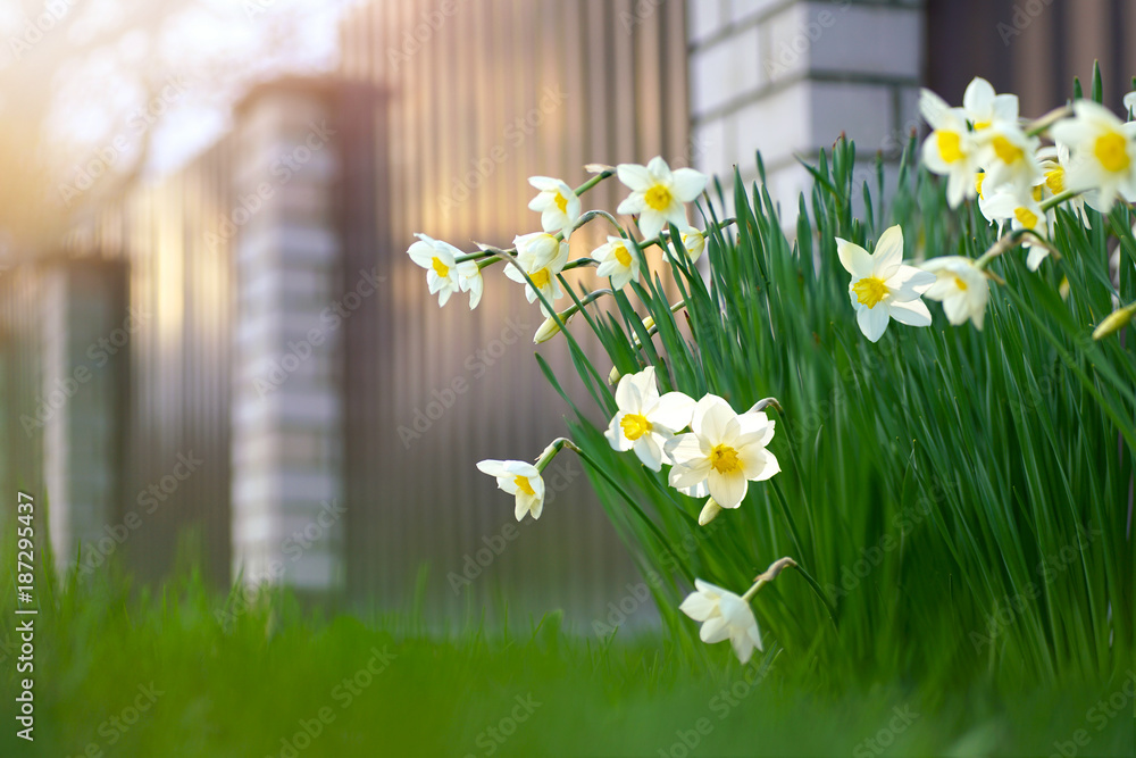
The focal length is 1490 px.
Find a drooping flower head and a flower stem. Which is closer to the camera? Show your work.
Drooping flower head: pixel (950, 148), depth ≈ 97.2 cm
Flower stem: pixel (634, 508), depth ≈ 112.2 cm
Depths: 97.2 < 112.2
Closer to the camera: drooping flower head
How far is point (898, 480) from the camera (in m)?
1.112
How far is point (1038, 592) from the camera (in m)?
1.075
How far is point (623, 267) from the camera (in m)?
1.163
